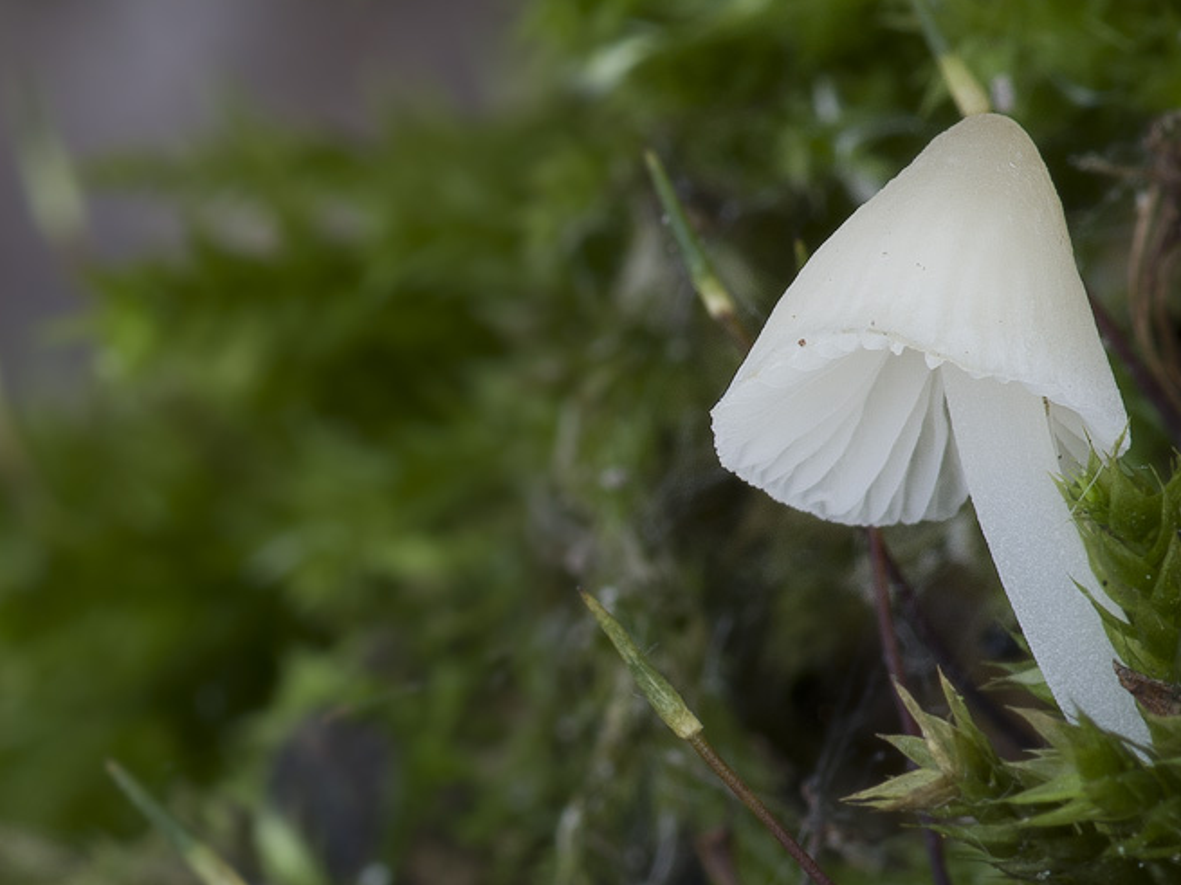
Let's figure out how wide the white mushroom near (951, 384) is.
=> 1.3 centimeters
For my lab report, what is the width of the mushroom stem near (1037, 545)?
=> 0.3 centimeters
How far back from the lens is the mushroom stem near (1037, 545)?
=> 6.4 centimeters
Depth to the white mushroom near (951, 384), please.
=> 6.5 centimeters
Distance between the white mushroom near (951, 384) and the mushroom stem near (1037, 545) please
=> 0.6 centimeters
